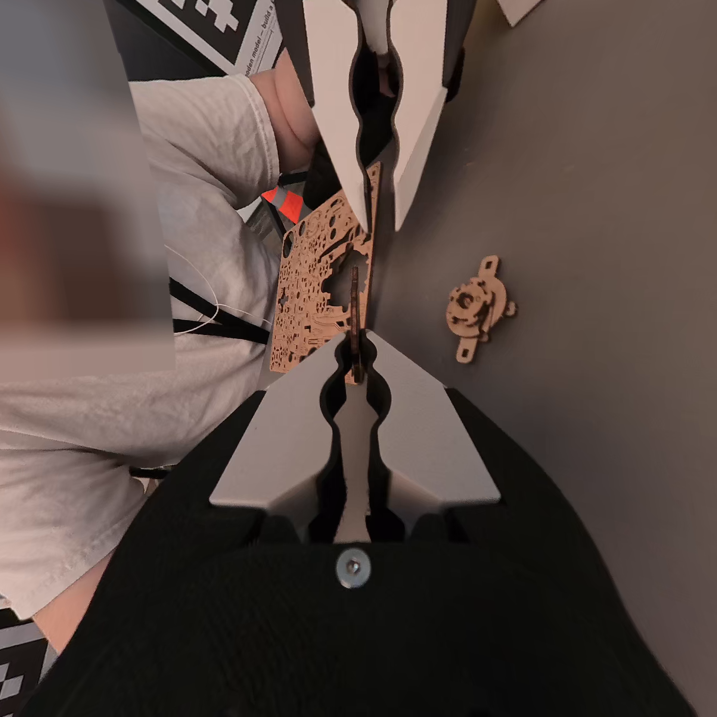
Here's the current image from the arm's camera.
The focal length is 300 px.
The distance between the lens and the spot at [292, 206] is 178 cm.
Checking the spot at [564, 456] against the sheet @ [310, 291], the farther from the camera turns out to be the sheet @ [310, 291].
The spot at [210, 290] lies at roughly 35 cm from the camera.
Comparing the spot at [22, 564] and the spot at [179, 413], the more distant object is the spot at [179, 413].
